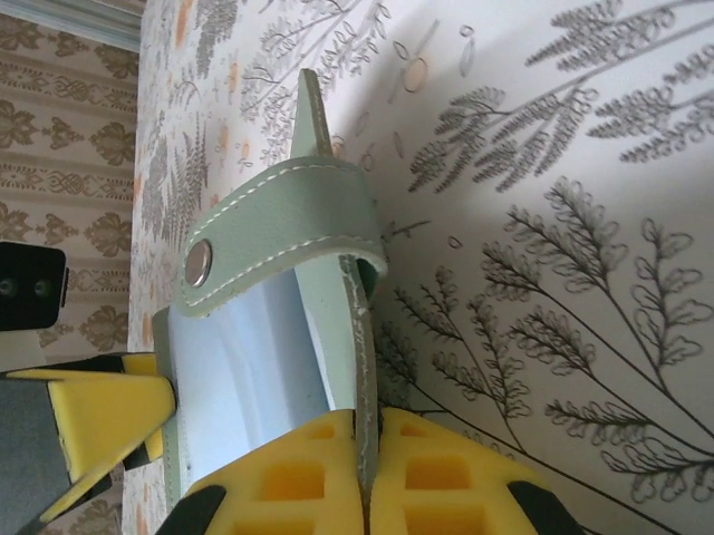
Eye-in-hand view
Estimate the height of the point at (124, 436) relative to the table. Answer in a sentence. It's 2.2 in up.
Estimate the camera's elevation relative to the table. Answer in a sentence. It's 3.0 in up.
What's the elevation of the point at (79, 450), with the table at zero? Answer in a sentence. Its height is 2.7 in.
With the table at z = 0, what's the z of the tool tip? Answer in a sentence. The drop is 0.8 in.
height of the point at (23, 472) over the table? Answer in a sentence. Its height is 3.4 in.
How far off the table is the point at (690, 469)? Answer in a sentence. It's 0.0 in up.
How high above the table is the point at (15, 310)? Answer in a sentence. It's 3.7 in up.
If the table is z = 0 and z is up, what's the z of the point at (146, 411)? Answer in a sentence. It's 1.9 in up.
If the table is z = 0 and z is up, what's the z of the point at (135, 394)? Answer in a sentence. It's 2.1 in up.
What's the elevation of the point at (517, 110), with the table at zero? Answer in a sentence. Its height is 0.0 in.
